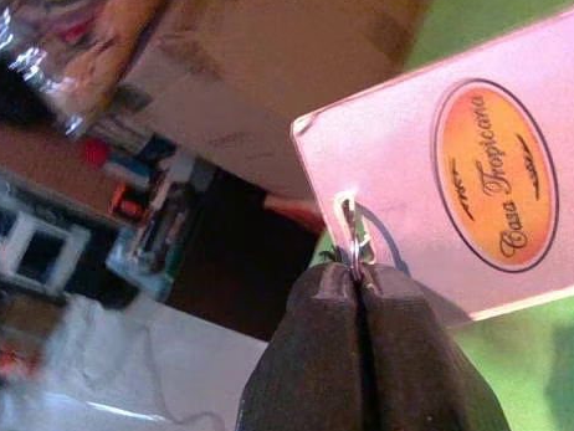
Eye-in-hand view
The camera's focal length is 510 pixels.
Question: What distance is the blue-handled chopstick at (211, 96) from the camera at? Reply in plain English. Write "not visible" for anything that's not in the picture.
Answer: not visible

Question: So which is further, the surface at (322, 152) or the surface at (242, 399)? Reply in plain English.
Answer: The surface at (322, 152), it's more distant.

Question: Does the white tag at (528, 170) sit beyond the 5 cm mark from the camera? Write "not visible" for anything that's not in the picture.
Answer: yes

